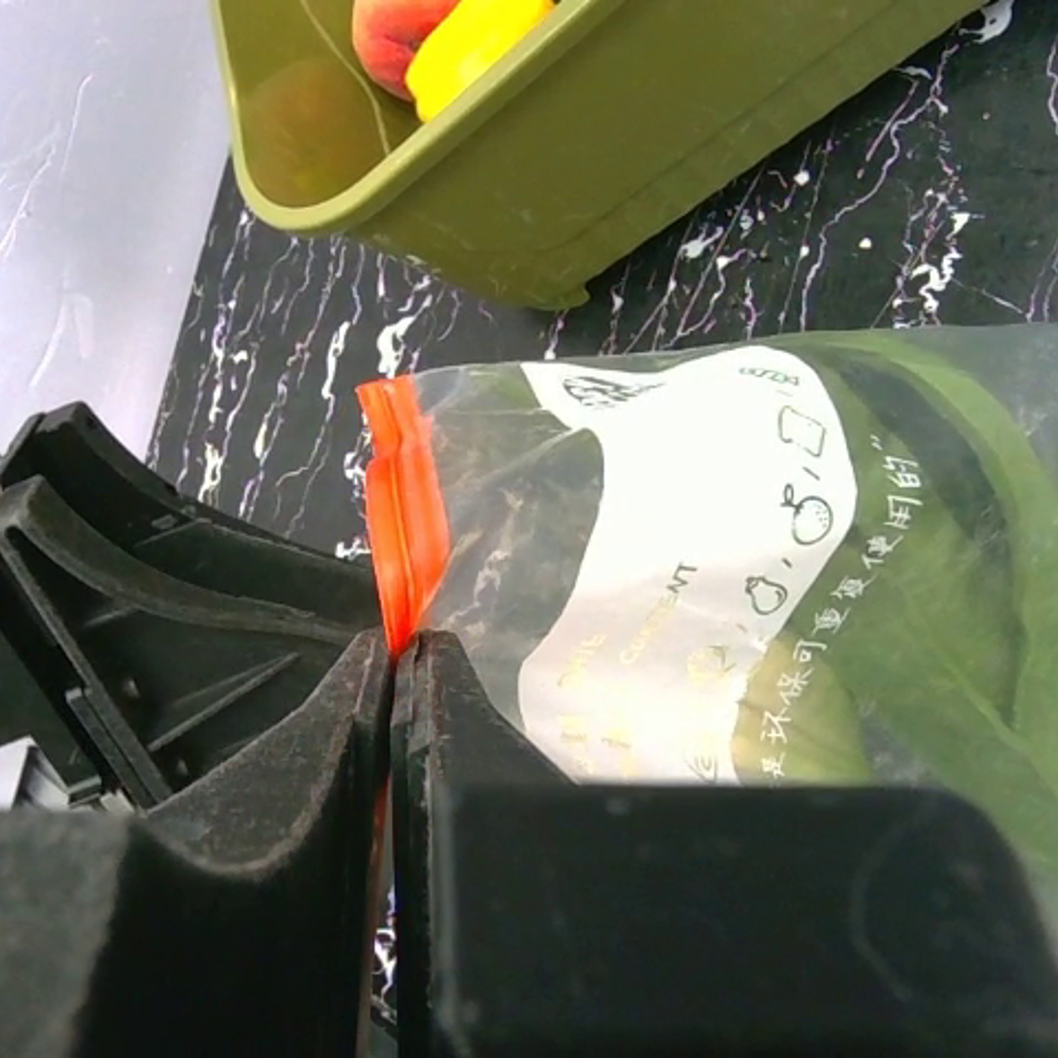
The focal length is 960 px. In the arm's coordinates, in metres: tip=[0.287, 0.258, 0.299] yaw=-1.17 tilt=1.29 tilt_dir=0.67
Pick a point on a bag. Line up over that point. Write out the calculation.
Bag: pixel (790, 545)
Spot straight below the gripper: (946, 752)
Gap right in the picture ≈ 0.037 m, after correcting for the viewing angle (in raw pixels, the point is left of the landing spot)
Gap up in the picture ≈ 0.025 m
Picture right, in the arm's axes = (cos(yaw), sin(yaw)) = (cos(-1.17), sin(-1.17)) = (0.390, -0.921)
Picture up, in the arm's axes = (-sin(yaw), cos(yaw)) = (0.921, 0.390)
Move = gap right * picture right + gap up * picture up = 0.037 * (0.390, -0.921) + 0.025 * (0.921, 0.390) = (0.037, -0.024) m
Target = tip + move = (0.287, 0.258) + (0.037, -0.024) = (0.324, 0.234) m
Distance to move = sqrt(0.037^2 + (-0.024)^2) = 0.044 m
Lined up to begin with (within 0.02 m)? 0.044 >= 0.02, so no
